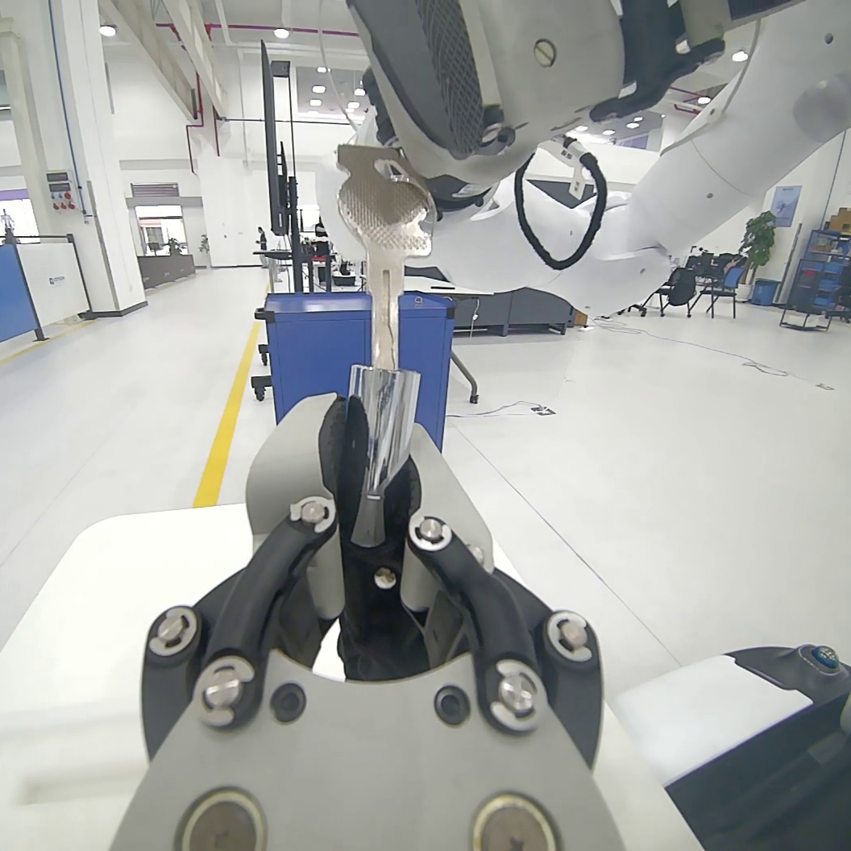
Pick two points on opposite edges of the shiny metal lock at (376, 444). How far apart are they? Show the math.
Actual span ≈ 5.1 cm
Edges: (363, 546), (387, 369)
Apparent span = √((387 − 363)² + (546 − 369)²) = 179 px
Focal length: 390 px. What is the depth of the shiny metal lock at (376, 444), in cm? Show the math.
Depth = focal length × actual span ÷ apparent span = 390 × 5.1 ÷ 179 = 11.1 cm
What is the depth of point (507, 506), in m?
1.617
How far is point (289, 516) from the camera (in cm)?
9.3
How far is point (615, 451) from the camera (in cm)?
202.3
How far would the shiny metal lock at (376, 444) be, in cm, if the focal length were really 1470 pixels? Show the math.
Depth = focal length × actual span ÷ apparent span = 1470 × 5.1 ÷ 179 = 41.9 cm
